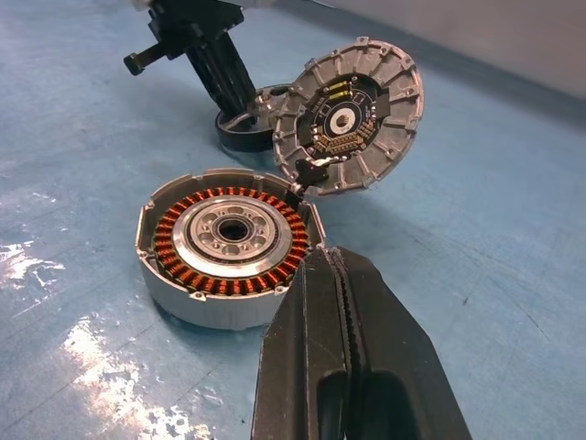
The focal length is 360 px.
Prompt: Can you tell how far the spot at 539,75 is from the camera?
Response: It's 50.7 centimeters away.

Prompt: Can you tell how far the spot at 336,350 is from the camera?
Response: It's 6.4 centimeters away.

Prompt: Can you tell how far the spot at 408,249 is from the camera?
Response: It's 24.0 centimeters away.

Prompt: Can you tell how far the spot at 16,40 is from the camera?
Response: It's 39.7 centimeters away.

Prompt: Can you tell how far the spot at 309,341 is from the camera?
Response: It's 6.5 centimeters away.

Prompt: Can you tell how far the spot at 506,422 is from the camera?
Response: It's 16.6 centimeters away.

